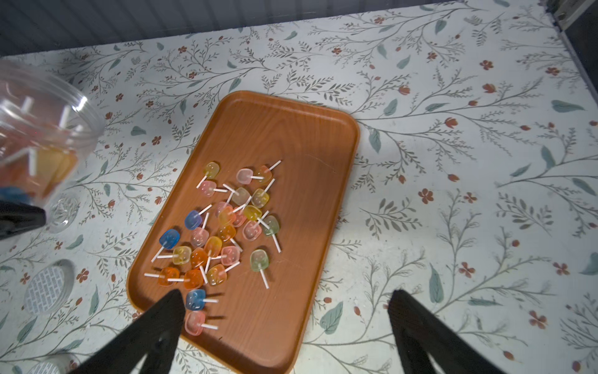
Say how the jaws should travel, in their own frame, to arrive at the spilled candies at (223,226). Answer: left by 8.5 centimetres, down by 7.3 centimetres, forward by 14.8 centimetres
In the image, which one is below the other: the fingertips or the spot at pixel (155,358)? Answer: the spot at pixel (155,358)
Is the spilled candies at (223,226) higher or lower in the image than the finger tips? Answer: higher
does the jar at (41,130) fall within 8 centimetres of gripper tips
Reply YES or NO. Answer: NO
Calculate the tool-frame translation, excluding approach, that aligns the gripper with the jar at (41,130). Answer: left by 15.3 centimetres, up by 5.8 centimetres
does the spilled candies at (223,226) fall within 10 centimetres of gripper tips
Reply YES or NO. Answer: NO
